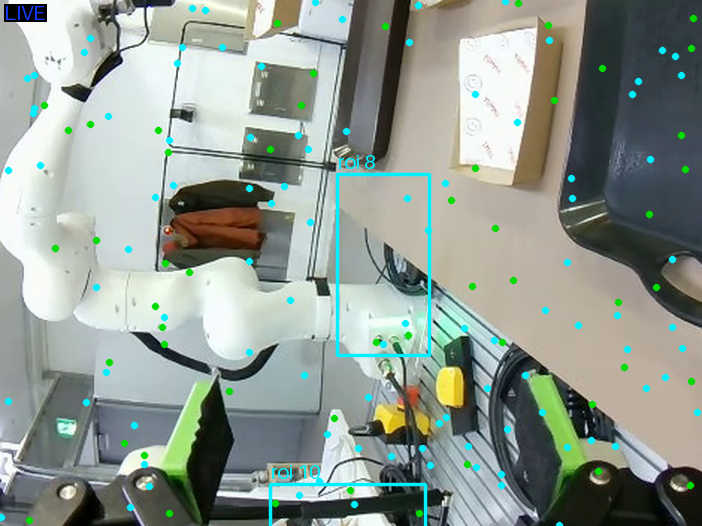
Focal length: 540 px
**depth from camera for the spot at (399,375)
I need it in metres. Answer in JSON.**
{"estimate_m": 0.99}

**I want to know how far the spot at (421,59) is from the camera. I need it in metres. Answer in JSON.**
{"estimate_m": 0.72}

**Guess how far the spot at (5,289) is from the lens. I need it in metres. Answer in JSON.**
{"estimate_m": 3.25}

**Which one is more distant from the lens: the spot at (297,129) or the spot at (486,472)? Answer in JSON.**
{"estimate": "spot at (297,129)"}

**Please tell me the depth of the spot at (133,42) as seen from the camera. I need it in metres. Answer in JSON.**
{"estimate_m": 3.81}

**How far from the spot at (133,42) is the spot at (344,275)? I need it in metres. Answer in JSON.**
{"estimate_m": 2.49}

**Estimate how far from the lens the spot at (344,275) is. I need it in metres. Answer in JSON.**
{"estimate_m": 4.04}

